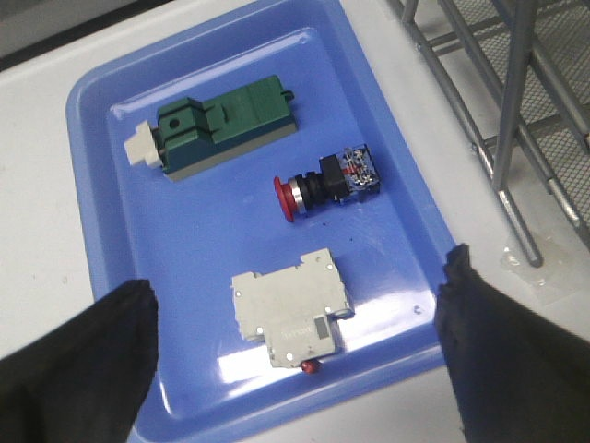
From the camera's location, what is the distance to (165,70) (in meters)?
0.419

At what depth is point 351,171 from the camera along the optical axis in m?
0.332

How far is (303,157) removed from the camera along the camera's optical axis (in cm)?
37.7

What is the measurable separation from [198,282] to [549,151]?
282 mm

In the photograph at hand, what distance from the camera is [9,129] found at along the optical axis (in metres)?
0.456

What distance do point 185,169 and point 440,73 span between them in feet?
0.717

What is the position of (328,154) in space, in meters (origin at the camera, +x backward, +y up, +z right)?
(-0.373, 0.038, 0.027)

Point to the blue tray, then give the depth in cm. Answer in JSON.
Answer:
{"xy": [111, 277], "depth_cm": 35.3}

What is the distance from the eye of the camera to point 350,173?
13.08 inches

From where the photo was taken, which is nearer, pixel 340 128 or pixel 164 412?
pixel 164 412

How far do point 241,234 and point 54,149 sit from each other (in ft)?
0.702

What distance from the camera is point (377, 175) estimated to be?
33.2 centimetres

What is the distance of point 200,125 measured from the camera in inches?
14.13

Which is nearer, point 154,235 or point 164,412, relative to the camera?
point 164,412

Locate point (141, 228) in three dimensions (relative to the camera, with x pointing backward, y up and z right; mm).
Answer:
(-386, -23, -131)

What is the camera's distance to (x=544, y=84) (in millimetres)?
223

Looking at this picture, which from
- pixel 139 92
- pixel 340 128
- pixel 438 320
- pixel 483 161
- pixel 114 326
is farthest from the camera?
pixel 139 92

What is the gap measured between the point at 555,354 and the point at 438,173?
0.294m
